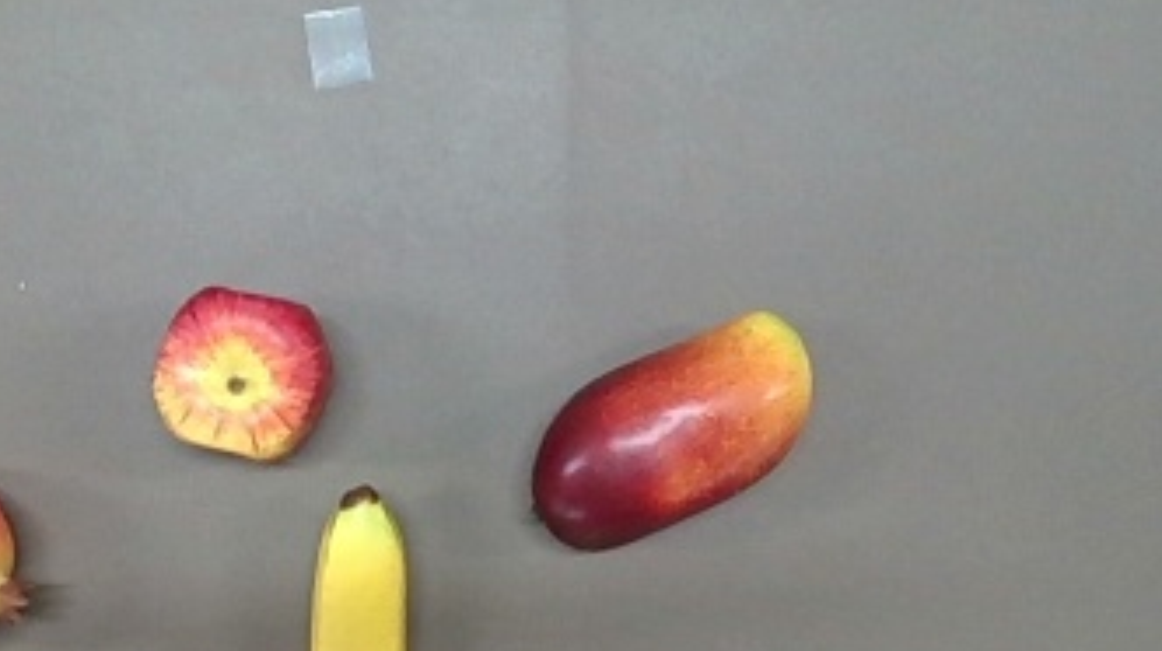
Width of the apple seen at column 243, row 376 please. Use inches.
about 2.6 in
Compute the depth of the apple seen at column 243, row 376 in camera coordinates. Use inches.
about 19.9 in
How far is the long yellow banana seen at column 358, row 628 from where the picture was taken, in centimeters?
about 54.1 cm
